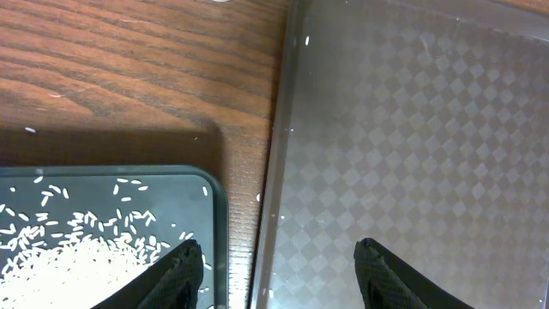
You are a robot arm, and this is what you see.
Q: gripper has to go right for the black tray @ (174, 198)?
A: no
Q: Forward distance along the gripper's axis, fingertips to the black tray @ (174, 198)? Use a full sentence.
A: The fingertips would draw level with the black tray @ (174, 198) after a forward move of 9 cm.
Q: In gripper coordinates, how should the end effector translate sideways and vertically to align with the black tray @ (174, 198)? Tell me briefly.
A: Shift 7 cm left and 4 cm down.
